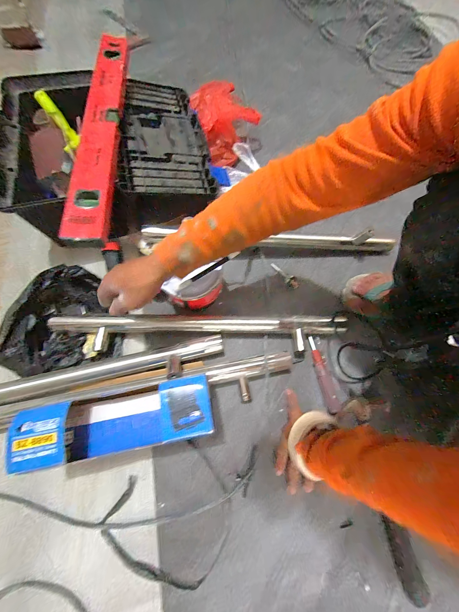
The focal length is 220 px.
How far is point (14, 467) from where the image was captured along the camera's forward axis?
0.284 m

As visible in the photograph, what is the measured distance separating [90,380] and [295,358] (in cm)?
40.8

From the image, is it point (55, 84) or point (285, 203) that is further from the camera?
point (55, 84)

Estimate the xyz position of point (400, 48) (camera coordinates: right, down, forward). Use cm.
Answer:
(68.3, -103.1, 86.4)

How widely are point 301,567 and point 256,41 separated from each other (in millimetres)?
1724

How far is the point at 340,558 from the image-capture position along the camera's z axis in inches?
14.11

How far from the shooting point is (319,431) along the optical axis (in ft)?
1.038

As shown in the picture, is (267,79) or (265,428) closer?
(265,428)

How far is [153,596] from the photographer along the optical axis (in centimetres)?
32.8

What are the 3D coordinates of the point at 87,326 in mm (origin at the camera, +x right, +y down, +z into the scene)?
(-283, 41, 433)

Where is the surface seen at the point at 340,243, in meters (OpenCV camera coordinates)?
(0.271, -0.152, 0.523)

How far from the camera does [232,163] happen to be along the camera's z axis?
0.619 m

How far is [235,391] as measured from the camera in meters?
0.441

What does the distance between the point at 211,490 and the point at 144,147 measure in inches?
27.88

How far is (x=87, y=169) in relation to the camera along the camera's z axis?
38.5 cm

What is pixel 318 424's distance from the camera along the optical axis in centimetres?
33.4

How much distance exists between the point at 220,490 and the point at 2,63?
5.462 feet

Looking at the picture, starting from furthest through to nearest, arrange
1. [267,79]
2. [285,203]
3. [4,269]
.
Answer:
[267,79]
[4,269]
[285,203]

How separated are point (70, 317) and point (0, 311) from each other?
19.3cm

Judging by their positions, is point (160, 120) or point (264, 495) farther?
point (160, 120)

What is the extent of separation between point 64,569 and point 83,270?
50.2cm

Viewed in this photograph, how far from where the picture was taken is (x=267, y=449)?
39.9 cm

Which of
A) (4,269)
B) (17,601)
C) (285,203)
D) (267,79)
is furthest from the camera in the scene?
(267,79)
